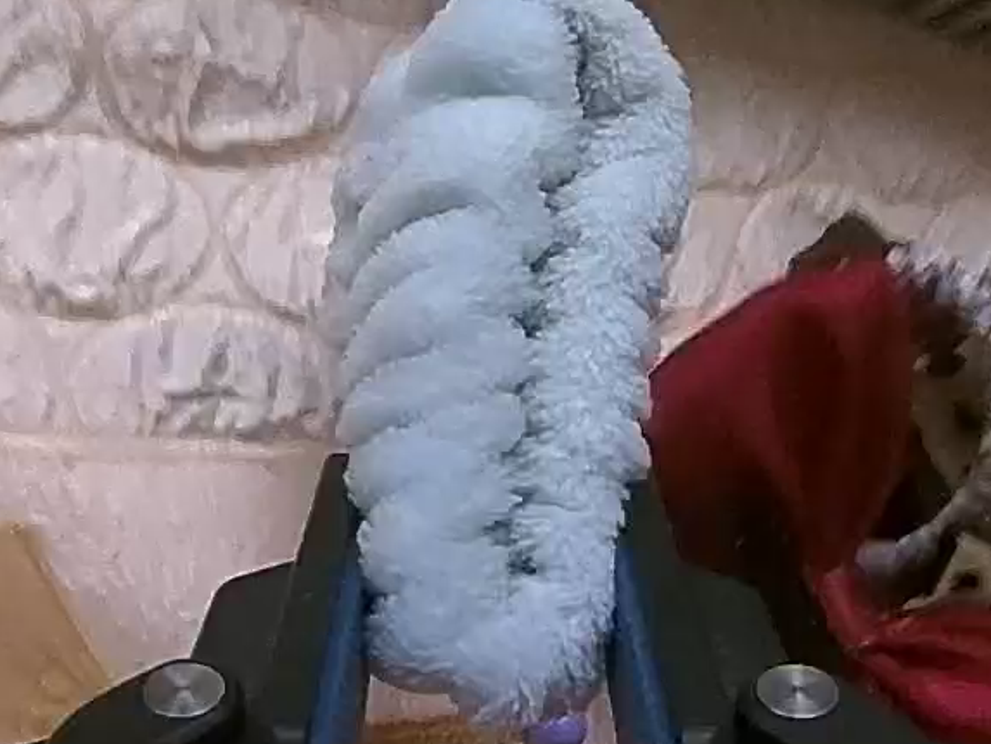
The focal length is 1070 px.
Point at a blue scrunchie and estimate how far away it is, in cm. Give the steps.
Pixel: (511, 322)
Endpoints: (326, 314), (649, 365)
Size in pixels = √((649 − 326)² + (365 − 314)²) = 327 px
True size ≈ 3.5 cm
Depth = focal length × true size / size in pixels = 1070 × 3.5 / 327 = 11.5 cm
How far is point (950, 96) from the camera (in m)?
0.22
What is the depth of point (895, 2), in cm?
21.6
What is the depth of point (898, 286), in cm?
15.2
